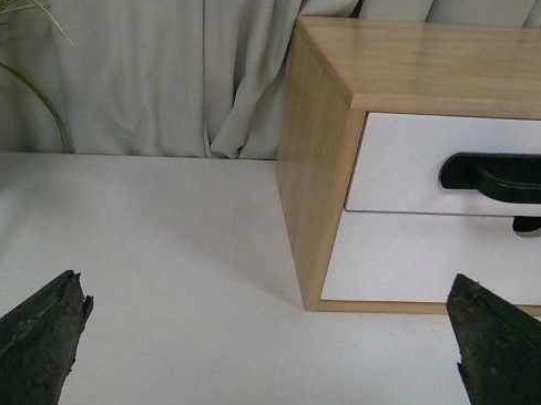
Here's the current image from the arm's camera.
- Does the end effector have to travel left to line up with the handle @ column 510, row 177? Yes or no?
= No.
- What's the distance from the claw tips to the drawer @ column 404, row 152 in centimeters?
= 24.7
